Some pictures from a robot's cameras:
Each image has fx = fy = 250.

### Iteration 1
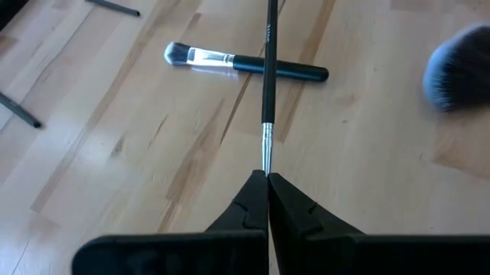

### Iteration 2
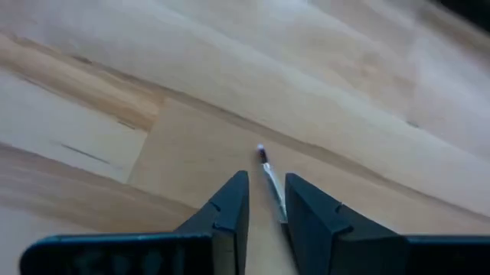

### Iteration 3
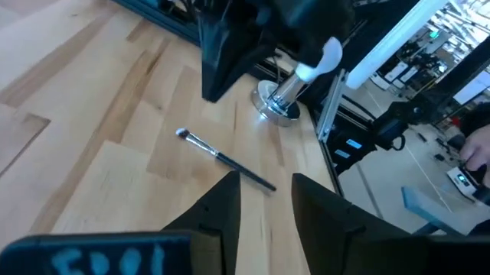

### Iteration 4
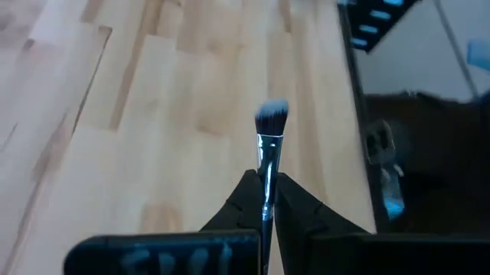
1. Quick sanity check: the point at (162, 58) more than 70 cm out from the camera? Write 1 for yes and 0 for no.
0
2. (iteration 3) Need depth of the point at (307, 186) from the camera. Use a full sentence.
The point at (307, 186) sits 9.0 cm from the camera.
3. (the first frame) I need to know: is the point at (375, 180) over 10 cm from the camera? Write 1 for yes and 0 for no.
1
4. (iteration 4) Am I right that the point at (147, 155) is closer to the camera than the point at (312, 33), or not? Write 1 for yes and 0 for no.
1
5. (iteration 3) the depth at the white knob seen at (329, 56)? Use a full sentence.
The camera depth at the white knob seen at (329, 56) is 36.7 cm.
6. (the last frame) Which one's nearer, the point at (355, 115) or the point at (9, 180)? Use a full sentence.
Out of the point at (355, 115) and the point at (9, 180), closest to the camera is the point at (9, 180).
